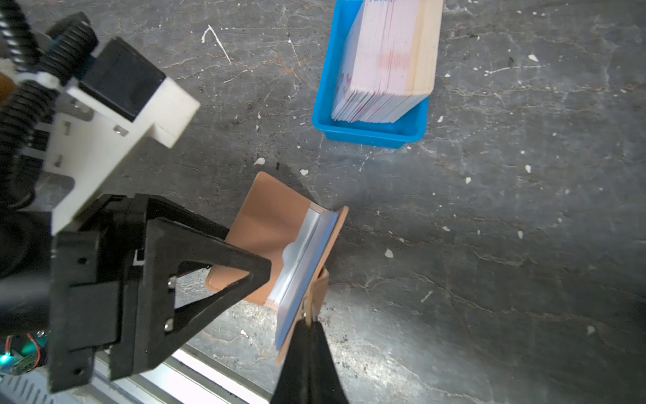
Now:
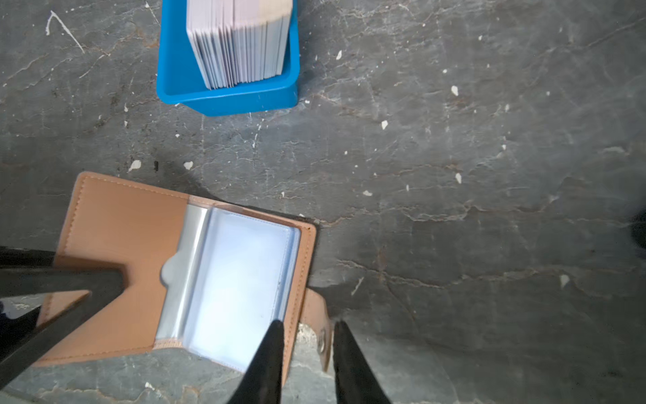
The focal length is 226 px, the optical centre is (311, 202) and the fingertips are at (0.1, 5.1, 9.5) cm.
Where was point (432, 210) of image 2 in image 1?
[495, 253]
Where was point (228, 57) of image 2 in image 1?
[366, 106]
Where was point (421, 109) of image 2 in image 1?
[499, 176]
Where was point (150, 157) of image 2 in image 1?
[274, 158]
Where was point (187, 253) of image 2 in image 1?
[301, 243]
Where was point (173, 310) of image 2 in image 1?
[281, 282]
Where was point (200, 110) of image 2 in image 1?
[324, 134]
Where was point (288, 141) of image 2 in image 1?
[389, 174]
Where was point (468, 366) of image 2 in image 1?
[505, 376]
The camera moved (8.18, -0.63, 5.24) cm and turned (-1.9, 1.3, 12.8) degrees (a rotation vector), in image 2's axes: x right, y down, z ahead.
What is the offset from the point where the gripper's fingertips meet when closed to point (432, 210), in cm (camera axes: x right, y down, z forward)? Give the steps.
Match in image 1: (495, 253)
Lens distortion: small
Corrected for the turn = (495, 253) rotated by (1.9, -1.3, -12.8) degrees = (492, 204)
Parallax in x = 492 - 432 = 60 px
Pixels from centre = 492 - 311 = 181 px
Depth = (focal length × move right - pixels from centre × move ahead) / parallax = (226 × 8.18 - 181 × 5.24) / 60 = (1848.68 - 948.44) / 60 = 900.24 / 60 = 15.0 cm
Right of the camera = (x - centre x) × depth / focal length = (432 - 311) × 15.0 / 226 = 8.0 cm
Down from the camera = (y - centre y) × depth / focal length = (210 - 202) × 15.0 / 226 = 0.5 cm
Offset = (right, down, depth) - fingertips = (8.0, 0.5, 15.0) - (0.1, 5.1, 9.5) = (7.9, -4.6, 5.5) cm
Would the fingertips close on that exact spot? no
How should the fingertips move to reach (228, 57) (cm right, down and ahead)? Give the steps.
Match in image 1: (366, 106)
Lens distortion: small
Corrected for the turn = (366, 106) rotated by (1.9, -1.3, -12.8) degrees = (338, 88)
Parallax in x = 338 - 228 = 110 px
Pixels from centre = 338 - 311 = 27 px
Depth = (focal length × move right - pixels from centre × move ahead) / parallax = (226 × 8.18 - 27 × 5.24) / 110 = (1848.68 - 141.48) / 110 = 1707.2 / 110 = 15.5 cm
Right of the camera ≈ -5.7 cm
Down from the camera ≈ -9.3 cm
Offset = (right, down, depth) - fingertips = (-5.7, -9.3, 15.5) - (0.1, 5.1, 9.5) = (-5.8, -14.4, 6.0) cm
Would the fingertips close on that exact spot? no
